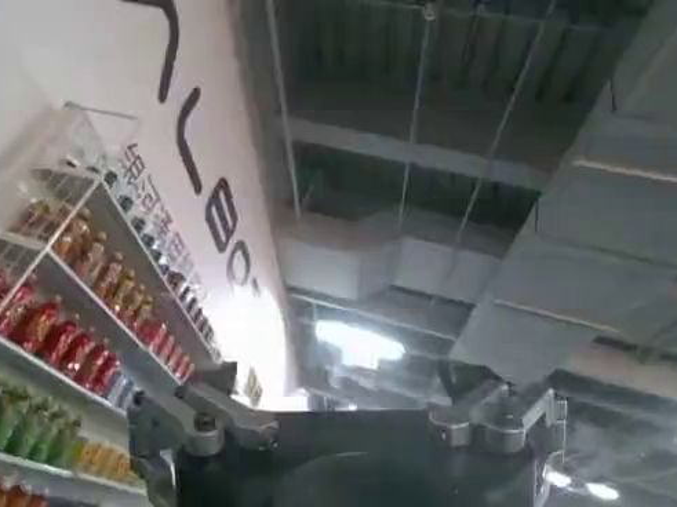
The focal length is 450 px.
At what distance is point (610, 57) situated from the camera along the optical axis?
6.980 ft

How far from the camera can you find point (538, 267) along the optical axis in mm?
2341

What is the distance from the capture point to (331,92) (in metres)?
2.64

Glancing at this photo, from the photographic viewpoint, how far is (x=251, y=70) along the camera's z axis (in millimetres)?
2417

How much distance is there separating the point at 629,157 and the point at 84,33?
1.89m

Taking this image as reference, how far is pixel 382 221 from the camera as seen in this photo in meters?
3.11

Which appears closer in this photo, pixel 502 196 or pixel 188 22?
pixel 188 22

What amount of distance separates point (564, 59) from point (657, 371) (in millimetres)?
2314

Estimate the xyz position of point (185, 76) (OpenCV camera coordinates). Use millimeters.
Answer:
(-663, -764, 1917)

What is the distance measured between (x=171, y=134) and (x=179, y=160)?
143mm

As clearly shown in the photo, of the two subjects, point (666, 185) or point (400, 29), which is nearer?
point (666, 185)

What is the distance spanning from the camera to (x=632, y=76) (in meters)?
1.47

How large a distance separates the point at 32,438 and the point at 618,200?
2186 mm

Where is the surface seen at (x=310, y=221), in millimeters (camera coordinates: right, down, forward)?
(-198, -226, 3173)

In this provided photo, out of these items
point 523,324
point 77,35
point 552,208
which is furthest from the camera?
point 523,324

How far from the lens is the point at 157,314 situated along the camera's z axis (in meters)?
1.88

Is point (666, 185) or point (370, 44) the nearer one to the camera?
point (666, 185)

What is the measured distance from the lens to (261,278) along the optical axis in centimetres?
331.0

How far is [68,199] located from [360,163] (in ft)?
7.20

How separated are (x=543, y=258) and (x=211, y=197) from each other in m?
1.72

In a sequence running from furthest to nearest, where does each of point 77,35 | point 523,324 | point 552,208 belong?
point 523,324
point 552,208
point 77,35

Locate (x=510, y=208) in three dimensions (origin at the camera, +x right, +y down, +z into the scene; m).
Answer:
(1.117, -0.289, 2.978)

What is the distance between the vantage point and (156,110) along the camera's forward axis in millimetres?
1796
